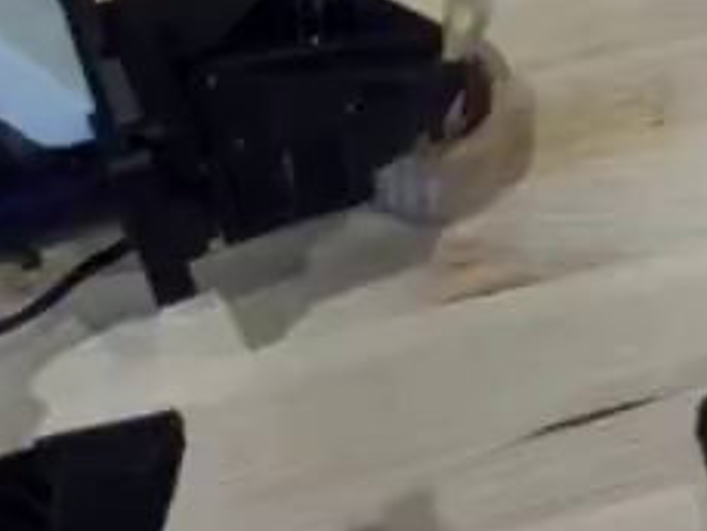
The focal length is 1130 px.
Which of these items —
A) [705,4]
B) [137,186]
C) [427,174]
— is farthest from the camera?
[705,4]

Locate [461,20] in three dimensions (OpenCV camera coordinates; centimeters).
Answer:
(3.7, -8.4, 38.9)

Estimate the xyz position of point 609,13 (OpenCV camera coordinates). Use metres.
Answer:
(0.111, -0.108, 0.487)

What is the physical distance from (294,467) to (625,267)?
15.2 centimetres

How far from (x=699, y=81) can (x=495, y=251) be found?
0.12m

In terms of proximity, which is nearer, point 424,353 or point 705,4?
point 424,353

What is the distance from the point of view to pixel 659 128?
466 millimetres

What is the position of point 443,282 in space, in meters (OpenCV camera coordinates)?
(0.036, 0.007, 0.450)

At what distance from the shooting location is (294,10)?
0.38 meters

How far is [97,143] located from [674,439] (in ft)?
0.78

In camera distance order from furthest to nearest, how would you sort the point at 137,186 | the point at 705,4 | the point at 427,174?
the point at 705,4
the point at 427,174
the point at 137,186

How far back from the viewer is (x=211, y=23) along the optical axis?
0.37 metres

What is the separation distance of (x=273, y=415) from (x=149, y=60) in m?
0.15

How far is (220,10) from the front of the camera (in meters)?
0.37

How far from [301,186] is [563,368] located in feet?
0.46

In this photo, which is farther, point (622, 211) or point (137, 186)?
point (622, 211)

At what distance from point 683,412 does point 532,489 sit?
0.07 metres

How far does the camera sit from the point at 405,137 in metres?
0.37

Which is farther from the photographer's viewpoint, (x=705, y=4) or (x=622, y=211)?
(x=705, y=4)

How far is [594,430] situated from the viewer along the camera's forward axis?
0.42 m

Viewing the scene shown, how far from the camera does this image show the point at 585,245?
450mm

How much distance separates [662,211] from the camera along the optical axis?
1.486ft

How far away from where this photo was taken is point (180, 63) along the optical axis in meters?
0.36
